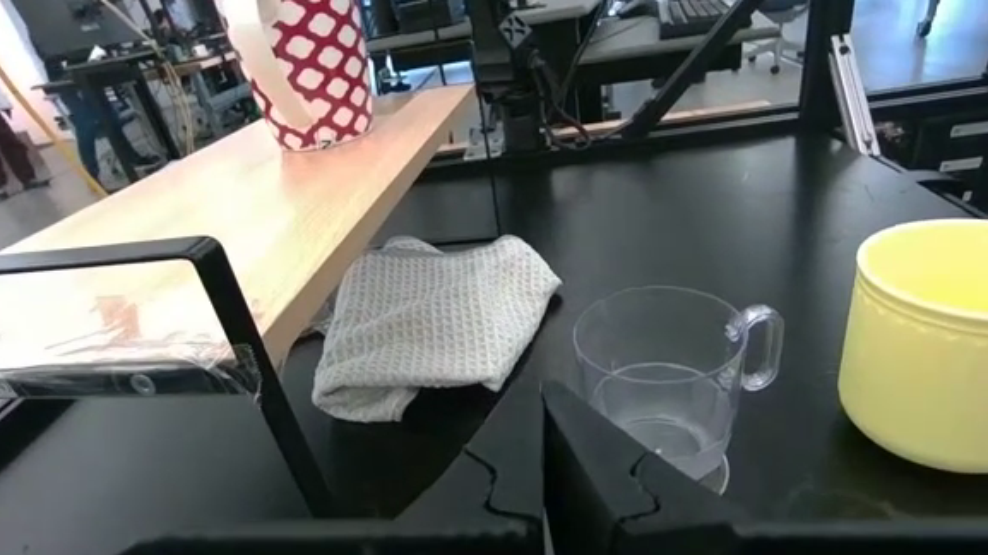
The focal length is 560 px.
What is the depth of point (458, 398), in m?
0.344
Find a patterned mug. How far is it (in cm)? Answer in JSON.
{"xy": [297, 36], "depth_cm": 31.4}
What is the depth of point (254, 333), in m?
0.151
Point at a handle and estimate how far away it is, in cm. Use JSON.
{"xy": [755, 316], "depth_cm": 23.9}
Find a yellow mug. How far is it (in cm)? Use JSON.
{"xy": [935, 375], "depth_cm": 21.7}
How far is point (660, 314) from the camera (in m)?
0.264
